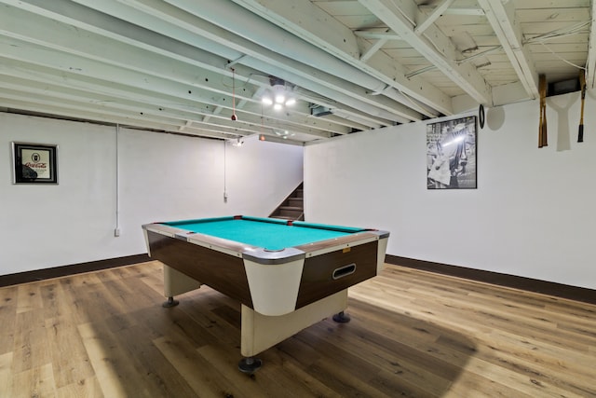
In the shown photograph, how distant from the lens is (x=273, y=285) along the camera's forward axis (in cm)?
149

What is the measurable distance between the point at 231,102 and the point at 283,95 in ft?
3.10

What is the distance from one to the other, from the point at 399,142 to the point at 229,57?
2.97 meters

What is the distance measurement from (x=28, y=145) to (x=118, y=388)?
140 inches

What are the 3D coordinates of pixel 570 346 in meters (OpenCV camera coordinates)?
(2.02, 1.09, 2.06)

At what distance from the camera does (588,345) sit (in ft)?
6.78

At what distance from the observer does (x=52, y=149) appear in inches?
148

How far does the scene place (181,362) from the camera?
191cm

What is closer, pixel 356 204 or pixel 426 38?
pixel 426 38

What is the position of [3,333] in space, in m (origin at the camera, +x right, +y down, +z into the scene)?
(-2.43, 1.11, 2.28)

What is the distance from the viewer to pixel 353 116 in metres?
3.71

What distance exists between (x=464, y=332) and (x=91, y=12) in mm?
3489

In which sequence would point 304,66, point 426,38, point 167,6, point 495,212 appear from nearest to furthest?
point 167,6 → point 426,38 → point 304,66 → point 495,212

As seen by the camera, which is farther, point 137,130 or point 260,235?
point 137,130

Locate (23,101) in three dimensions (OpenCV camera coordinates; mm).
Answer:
(-3099, -1105, 3127)

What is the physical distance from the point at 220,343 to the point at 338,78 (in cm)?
251

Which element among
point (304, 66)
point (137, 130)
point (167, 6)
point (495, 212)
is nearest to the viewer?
point (167, 6)

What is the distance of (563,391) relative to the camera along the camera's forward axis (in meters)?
1.61

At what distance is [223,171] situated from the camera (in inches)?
218

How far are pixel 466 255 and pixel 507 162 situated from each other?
1.25 metres

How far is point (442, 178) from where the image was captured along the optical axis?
3770 mm

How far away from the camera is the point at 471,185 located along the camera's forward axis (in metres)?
3.53

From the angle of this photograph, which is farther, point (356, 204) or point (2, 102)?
point (356, 204)
